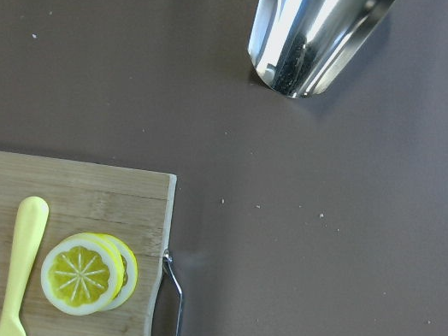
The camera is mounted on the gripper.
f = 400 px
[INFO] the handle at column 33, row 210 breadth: 0.7 inches
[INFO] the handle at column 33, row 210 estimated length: 3.7 inches
